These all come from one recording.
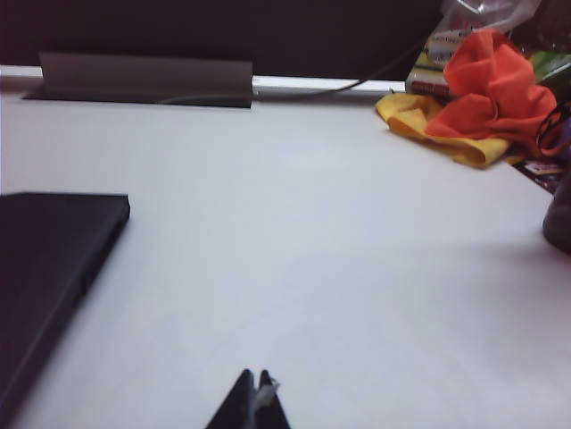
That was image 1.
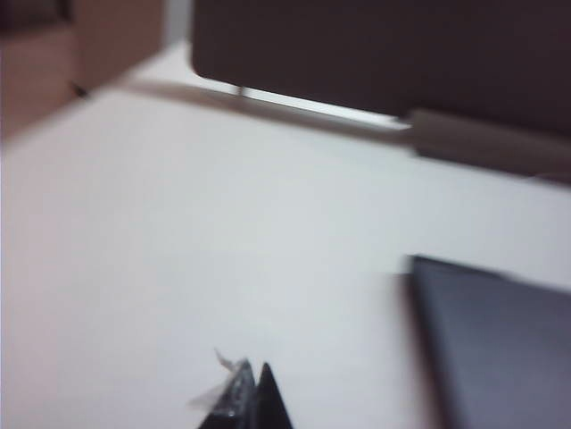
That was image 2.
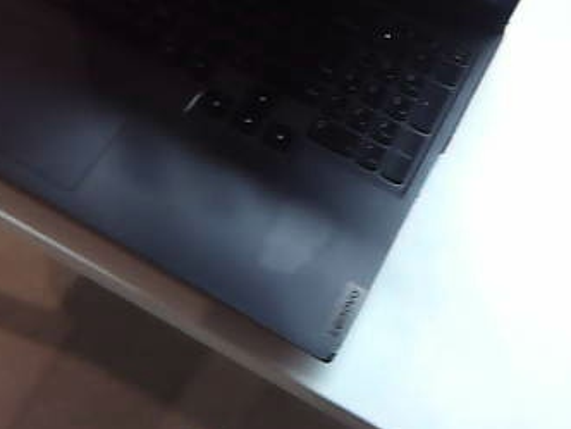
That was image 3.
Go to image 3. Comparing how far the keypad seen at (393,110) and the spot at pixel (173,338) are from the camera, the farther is the spot at pixel (173,338).
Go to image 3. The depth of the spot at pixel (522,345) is 0.416 m.
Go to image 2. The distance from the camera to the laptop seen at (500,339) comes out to 0.312 m.
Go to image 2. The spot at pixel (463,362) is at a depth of 0.286 m.
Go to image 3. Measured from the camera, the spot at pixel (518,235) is 0.442 m away.
